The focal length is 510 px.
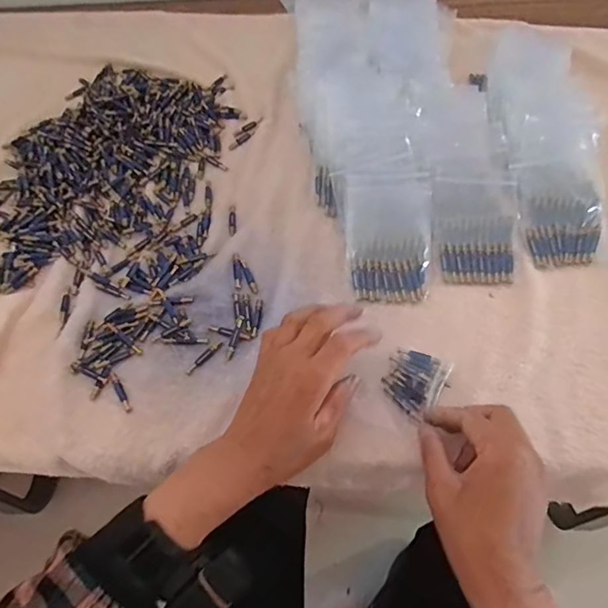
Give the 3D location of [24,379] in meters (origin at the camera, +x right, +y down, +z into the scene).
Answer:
(-0.241, 0.065, 0.438)

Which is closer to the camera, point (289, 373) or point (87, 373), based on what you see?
point (289, 373)

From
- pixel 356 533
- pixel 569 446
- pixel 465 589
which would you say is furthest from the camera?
pixel 356 533

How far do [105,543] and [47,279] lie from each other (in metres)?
0.266

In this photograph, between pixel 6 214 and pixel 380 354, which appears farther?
pixel 6 214

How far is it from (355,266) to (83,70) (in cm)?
49.0

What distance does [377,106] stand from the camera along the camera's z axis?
0.504 meters

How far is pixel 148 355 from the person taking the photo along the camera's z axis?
0.447 meters

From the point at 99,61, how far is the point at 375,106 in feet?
1.367

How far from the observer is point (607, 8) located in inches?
27.85

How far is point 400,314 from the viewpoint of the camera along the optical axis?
451 millimetres

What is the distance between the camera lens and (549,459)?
38.1cm

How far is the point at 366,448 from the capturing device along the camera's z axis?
396mm

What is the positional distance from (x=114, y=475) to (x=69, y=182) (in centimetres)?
32.6

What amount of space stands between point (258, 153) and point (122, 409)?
12.56 inches

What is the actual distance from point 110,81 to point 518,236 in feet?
1.788

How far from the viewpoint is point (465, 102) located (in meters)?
0.523

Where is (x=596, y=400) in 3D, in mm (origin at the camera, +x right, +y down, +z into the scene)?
(230, 76, 399)

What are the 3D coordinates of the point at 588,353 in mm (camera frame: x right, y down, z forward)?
(235, 41, 420)

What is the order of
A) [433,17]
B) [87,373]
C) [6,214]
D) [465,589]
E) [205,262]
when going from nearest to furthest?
1. [465,589]
2. [87,373]
3. [205,262]
4. [6,214]
5. [433,17]

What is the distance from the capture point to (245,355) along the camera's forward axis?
17.26 inches

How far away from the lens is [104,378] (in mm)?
435

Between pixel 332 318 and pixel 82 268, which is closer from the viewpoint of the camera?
pixel 332 318
